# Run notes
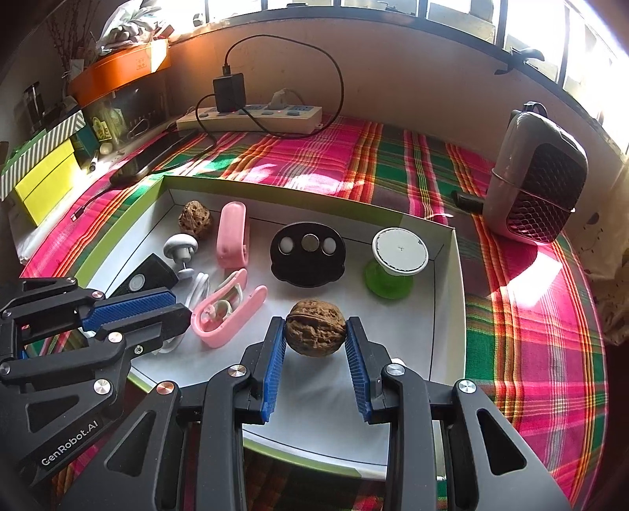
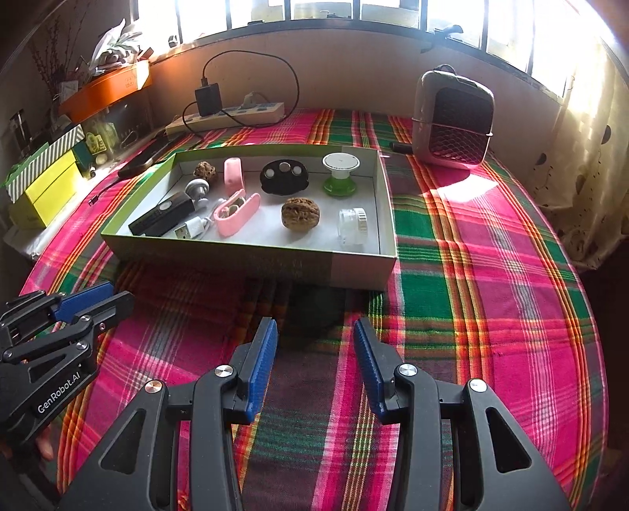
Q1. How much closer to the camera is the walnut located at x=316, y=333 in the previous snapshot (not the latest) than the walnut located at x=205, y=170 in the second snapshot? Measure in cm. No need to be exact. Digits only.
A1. 11

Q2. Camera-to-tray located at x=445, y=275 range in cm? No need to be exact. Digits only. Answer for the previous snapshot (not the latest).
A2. 14

